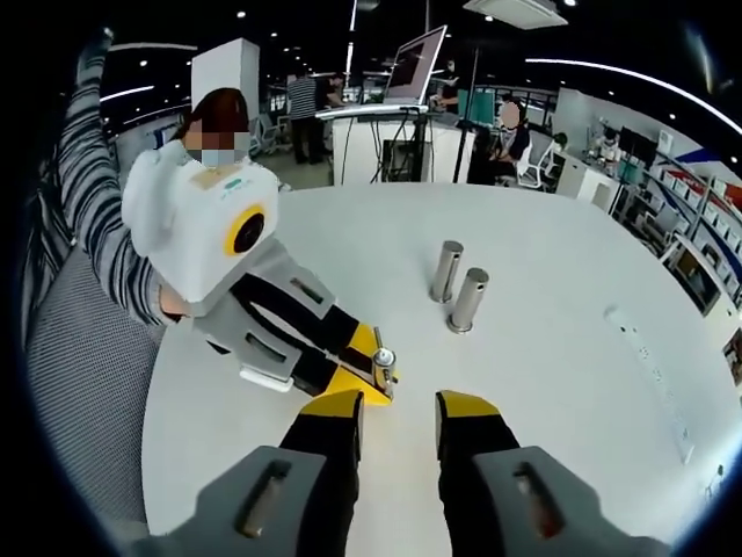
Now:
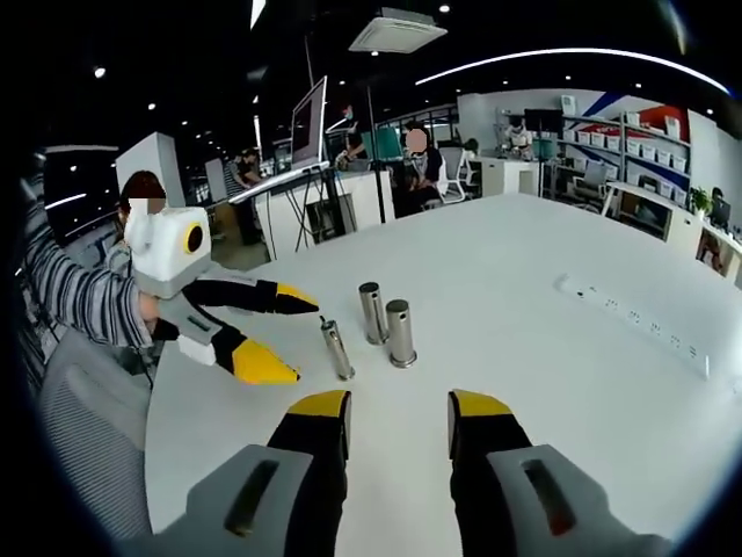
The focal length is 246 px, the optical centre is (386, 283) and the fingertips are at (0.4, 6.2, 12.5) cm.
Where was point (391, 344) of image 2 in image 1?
[455, 307]
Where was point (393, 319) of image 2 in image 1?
[468, 286]
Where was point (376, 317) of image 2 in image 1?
[447, 276]
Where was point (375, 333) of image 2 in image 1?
[440, 291]
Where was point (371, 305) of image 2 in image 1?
[448, 264]
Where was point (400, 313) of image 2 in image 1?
[479, 284]
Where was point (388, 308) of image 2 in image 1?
[469, 274]
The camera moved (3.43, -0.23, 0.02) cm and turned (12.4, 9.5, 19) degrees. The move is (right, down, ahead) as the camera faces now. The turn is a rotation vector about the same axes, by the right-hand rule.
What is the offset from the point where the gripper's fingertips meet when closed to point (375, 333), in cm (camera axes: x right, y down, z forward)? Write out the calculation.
In image 1: (440, 291)
Lens distortion: small
With the camera's turn undone = (440, 291) rotated by (-12.4, -9.5, -19) degrees = (408, 332)
Shift in x = 408 - 375 = 33 px
Pixels from centre = 408 - 386 = 22 px
Depth = (focal length * move right - pixels from centre * move ahead) / shift = (246 * 3.43 - 22 * 0.02) / 33 = (843.78 - 0.44) / 33 = 843.34 / 33 = 25.6 cm
Right of the camera = (x - centre x) * depth / focal length = (375 - 386) * 25.6 / 246 = -1.1 cm
Down from the camera = (y - centre y) * depth / focal length = (333 - 283) * 25.6 / 246 = 5.2 cm
Offset = (right, down, depth) - fingertips = (-1.1, 5.2, 25.6) - (0.4, 6.2, 12.5) = (-1.5, -1.0, 13.1) cm
Would closing now pinch that exact spot? no
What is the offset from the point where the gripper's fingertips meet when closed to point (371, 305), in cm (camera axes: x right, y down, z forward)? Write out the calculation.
In image 1: (448, 264)
Lens distortion: small
With the camera's turn undone = (448, 264) rotated by (-12.4, -9.5, -19) degrees = (406, 304)
Shift in x = 406 - 371 = 35 px
Pixels from centre = 406 - 386 = 20 px
Depth = (focal length * move right - pixels from centre * move ahead) / shift = (246 * 3.43 - 20 * 0.02) / 35 = (843.78 - 0.4) / 35 = 843.38 / 35 = 24.1 cm
Right of the camera = (x - centre x) * depth / focal length = (371 - 386) * 24.1 / 246 = -1.5 cm
Down from the camera = (y - centre y) * depth / focal length = (305 - 283) * 24.1 / 246 = 2.2 cm
Offset = (right, down, depth) - fingertips = (-1.5, 2.2, 24.1) - (0.4, 6.2, 12.5) = (-1.9, -4.0, 11.6) cm
Would closing now pinch that exact spot? no
